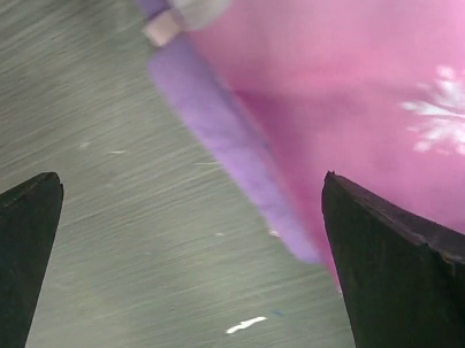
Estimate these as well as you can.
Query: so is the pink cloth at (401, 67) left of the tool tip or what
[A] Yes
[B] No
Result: B
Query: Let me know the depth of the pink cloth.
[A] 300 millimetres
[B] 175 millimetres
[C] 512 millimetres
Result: B
